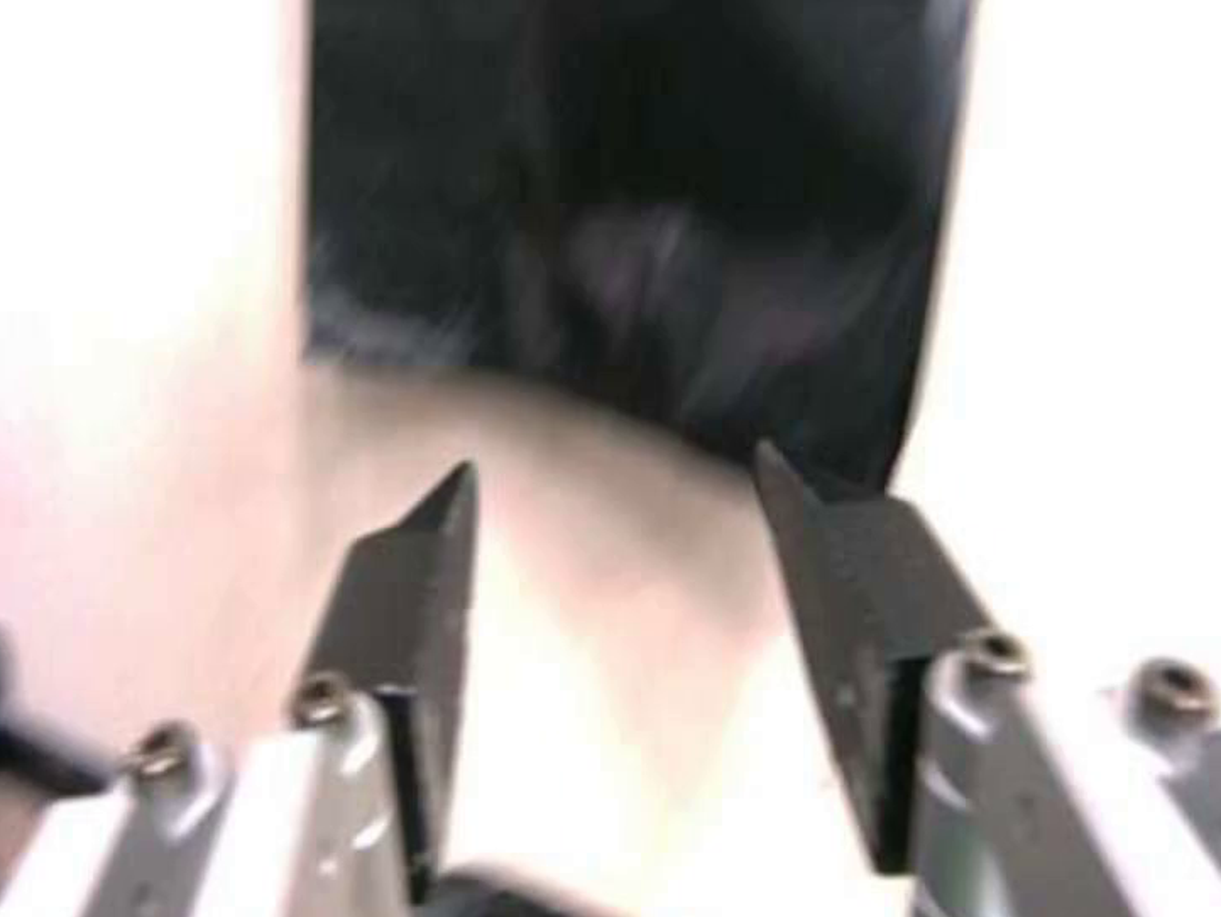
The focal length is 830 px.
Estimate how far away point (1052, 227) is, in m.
0.381
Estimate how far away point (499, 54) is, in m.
0.385
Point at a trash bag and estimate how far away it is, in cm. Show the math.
Pixel: (636, 71)
Opposite edges: (312, 150), (952, 156)
Apparent size = √((952 - 312)² + (156 - 150)²) = 640 px
Real size ≈ 30.1 cm
Distance = focal length × real size / apparent size = 830 × 30.1 / 640 = 39.0 cm
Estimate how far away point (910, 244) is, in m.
0.322
